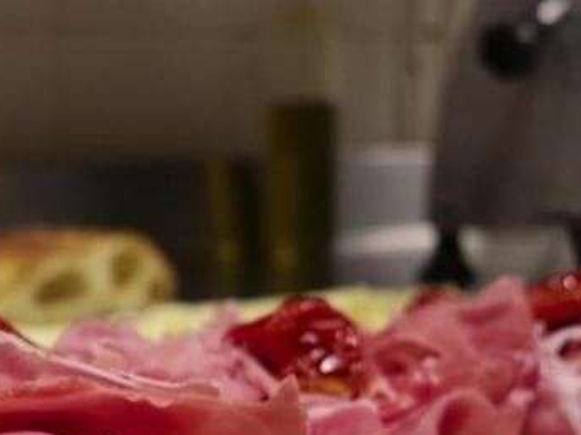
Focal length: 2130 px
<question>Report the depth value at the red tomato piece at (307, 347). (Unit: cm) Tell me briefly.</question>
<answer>55.3 centimetres, roughly.</answer>
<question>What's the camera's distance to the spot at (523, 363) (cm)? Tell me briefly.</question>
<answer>57.1 centimetres or so.</answer>
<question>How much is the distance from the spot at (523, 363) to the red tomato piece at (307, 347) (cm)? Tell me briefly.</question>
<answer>Estimated: 6.3 centimetres.</answer>
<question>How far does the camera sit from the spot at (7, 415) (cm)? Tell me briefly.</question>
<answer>Looks like 48.5 centimetres.</answer>
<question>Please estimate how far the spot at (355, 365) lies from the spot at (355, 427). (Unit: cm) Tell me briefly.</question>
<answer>Roughly 3.2 centimetres in a straight line.</answer>
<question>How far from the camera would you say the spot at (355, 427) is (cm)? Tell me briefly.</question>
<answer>Approximately 51.9 centimetres.</answer>
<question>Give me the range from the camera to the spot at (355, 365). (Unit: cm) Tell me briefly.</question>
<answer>54.7 centimetres.</answer>
